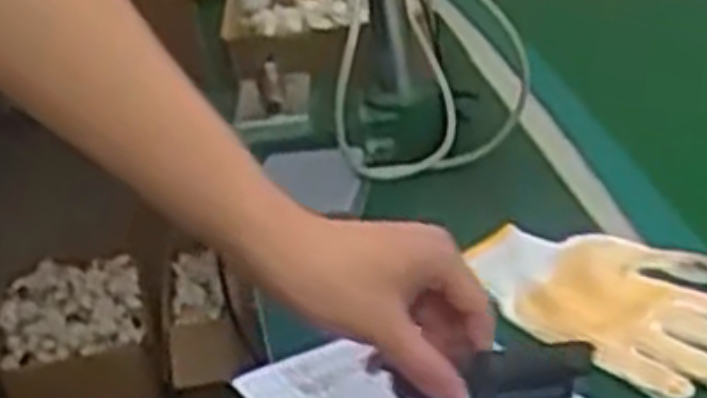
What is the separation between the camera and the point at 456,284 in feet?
2.126

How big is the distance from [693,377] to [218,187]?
301 millimetres

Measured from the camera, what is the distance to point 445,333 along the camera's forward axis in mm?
674

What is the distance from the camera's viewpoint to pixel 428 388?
0.642 meters

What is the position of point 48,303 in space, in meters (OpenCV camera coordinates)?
(-0.508, 0.178, 2.166)

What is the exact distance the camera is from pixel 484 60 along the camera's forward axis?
1236mm

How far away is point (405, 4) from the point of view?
1.065m

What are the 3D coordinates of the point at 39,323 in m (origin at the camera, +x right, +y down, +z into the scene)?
(-0.517, 0.208, 2.141)

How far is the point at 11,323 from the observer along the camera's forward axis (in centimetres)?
217.1

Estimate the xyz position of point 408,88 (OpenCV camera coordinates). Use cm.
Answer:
(4.8, -9.3, 107.2)

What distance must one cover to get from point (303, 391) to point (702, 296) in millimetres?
263

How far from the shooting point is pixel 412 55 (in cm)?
108.0

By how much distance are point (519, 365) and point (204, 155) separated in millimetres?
200

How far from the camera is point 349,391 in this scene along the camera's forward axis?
76.0 centimetres

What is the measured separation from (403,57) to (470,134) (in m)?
0.086

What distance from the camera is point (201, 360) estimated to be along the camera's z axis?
78.04 inches
